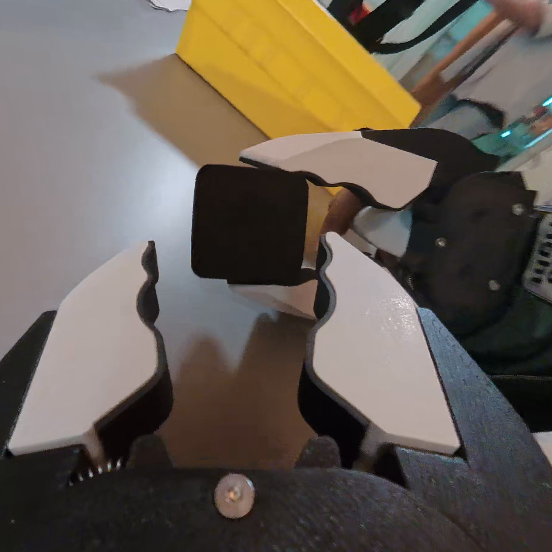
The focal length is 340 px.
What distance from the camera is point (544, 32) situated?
5.020ft

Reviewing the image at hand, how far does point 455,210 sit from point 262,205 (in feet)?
0.32

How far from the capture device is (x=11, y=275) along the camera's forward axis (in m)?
0.13

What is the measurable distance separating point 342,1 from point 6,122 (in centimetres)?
169.6

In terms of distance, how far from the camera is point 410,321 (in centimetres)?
9.1

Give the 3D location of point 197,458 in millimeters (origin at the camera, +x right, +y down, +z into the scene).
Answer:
(-36, 80, 147)

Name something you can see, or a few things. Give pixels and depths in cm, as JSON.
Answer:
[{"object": "yellow bin", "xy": [281, 56], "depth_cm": 31.5}]

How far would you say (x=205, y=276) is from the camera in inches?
5.78

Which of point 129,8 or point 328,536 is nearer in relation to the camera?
point 328,536

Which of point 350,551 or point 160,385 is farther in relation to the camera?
point 160,385

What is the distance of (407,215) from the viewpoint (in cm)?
19.2

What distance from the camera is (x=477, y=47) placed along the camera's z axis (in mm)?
1875

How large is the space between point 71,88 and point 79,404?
0.24 meters

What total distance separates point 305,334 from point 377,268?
0.440 ft

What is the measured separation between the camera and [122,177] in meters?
0.20

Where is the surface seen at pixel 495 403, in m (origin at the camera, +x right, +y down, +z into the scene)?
(0.043, 0.025, 0.073)

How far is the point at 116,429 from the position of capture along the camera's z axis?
63mm

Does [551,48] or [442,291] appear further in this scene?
[551,48]
